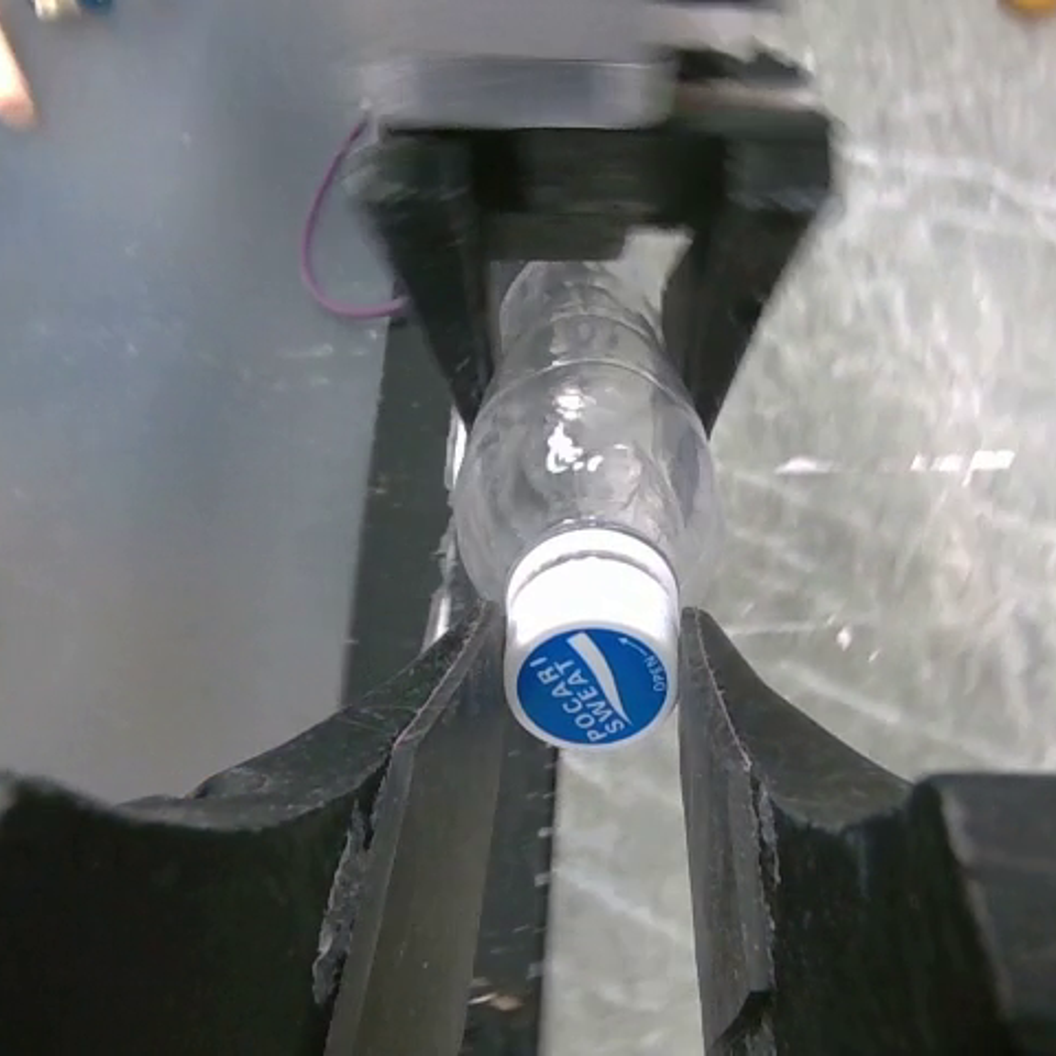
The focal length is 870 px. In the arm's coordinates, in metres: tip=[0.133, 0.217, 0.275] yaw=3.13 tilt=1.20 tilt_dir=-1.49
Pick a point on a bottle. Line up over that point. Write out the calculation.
Bottle: pixel (584, 493)
Spot straight below the gripper: (590, 631)
Gap right in the picture ≈ -0.004 m
Gap up in the picture ≈ 0.029 m
Picture right, in the arm's axes = (cos(yaw), sin(yaw)) = (cos(3.13), sin(3.13)) = (-1.000, 0.012)
Picture up, in the arm's axes = (-sin(yaw), cos(yaw)) = (-0.012, -1.000)
Move = gap right · picture right + gap up · picture up = -0.004 · (-1.000, 0.012) + 0.029 · (-0.012, -1.000) = (0.004, -0.029) m
Target = tip + move = (0.133, 0.217) + (0.004, -0.029) = (0.137, 0.188) m
Distance to move = √(0.004² + (-0.029)²) = 0.029 m
Already lined up (within 0.02 m)? 0.029 ≥ 0.02, so no
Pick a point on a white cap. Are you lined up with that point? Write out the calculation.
White cap: pixel (592, 592)
Spot straight below the gripper: (590, 631)
Gap right in the picture ≈ 0.003 m
Gap up in the picture ≈ 0.004 m
Picture right, in the arm's axes = (cos(yaw), sin(yaw)) = (cos(3.13), sin(3.13)) = (-1.000, 0.012)
Picture up, in the arm's axes = (-sin(yaw), cos(yaw)) = (-0.012, -1.000)
Move = gap right · picture right + gap up · picture up = 0.003 · (-1.000, 0.012) + 0.004 · (-0.012, -1.000) = (-0.003, -0.004) m
Target = tip + move = (0.133, 0.217) + (-0.003, -0.004) = (0.130, 0.213) m
Distance to move = √((-0.003)² + (-0.004)²) = 0.005 m
Lined up (within 0.02 m)? 0.005 < 0.02, so yes
